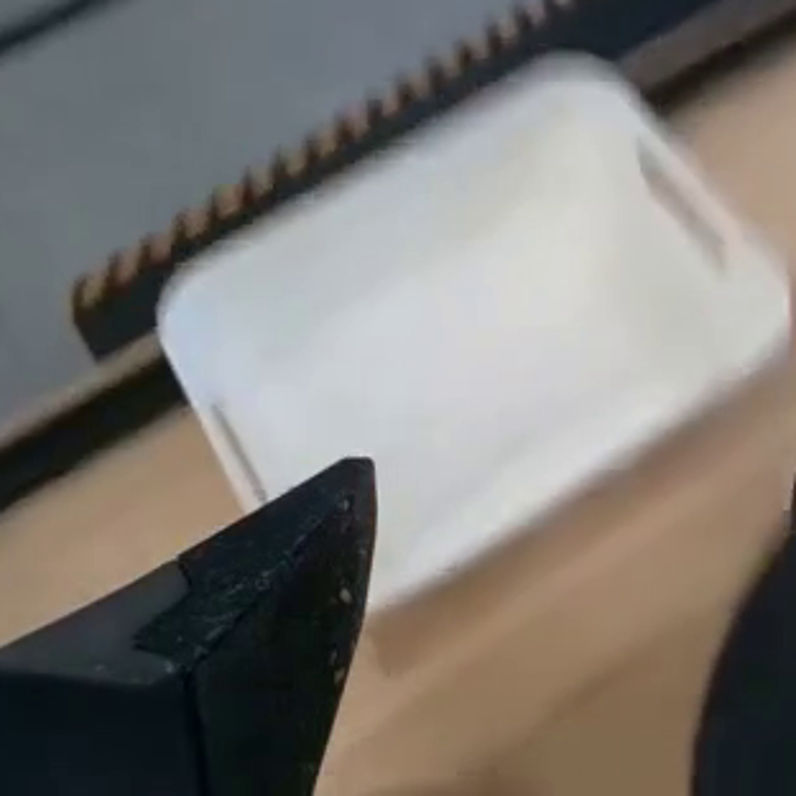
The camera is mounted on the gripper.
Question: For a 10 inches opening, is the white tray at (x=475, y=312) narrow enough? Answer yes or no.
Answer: Yes.

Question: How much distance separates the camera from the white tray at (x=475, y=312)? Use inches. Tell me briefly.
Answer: Along the camera's viewing axis, the white tray at (x=475, y=312) is 14.9 inches out.

